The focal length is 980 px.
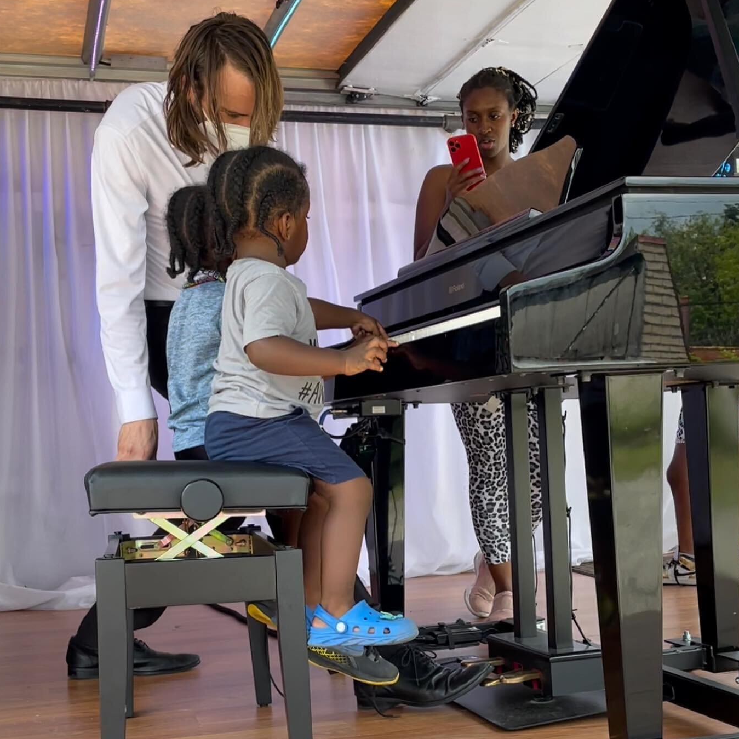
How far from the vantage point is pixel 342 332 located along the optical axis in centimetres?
448

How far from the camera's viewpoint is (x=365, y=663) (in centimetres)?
181

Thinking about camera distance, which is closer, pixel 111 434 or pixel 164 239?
pixel 164 239

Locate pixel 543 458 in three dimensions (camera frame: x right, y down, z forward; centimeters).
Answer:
(38, 19, 213)

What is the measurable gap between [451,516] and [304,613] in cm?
304

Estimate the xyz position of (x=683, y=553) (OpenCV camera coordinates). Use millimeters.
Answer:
(1289, 754, 4025)

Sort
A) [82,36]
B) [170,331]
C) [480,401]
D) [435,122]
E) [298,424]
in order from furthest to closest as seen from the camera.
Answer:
[435,122]
[82,36]
[480,401]
[170,331]
[298,424]

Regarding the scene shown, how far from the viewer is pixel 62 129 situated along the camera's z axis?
4.16 m

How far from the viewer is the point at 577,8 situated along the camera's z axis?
3613 mm

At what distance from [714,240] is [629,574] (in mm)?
507

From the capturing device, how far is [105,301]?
2326mm

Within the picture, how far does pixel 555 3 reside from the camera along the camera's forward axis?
3.57m

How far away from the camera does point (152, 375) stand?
253 cm

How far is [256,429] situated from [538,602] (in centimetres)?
219

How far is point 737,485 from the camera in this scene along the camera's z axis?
79.7 inches

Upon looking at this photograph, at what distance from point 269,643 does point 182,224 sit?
1570 millimetres

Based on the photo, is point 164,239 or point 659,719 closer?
point 659,719

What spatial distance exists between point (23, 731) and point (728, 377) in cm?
164

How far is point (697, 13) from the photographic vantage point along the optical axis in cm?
194

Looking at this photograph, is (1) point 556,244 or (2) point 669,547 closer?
(1) point 556,244

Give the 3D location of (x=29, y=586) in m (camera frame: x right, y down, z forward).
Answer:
(-1.40, 0.89, 4.04)

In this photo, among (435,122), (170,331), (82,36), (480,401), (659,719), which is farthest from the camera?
(435,122)

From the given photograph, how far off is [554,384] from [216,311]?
0.74 meters
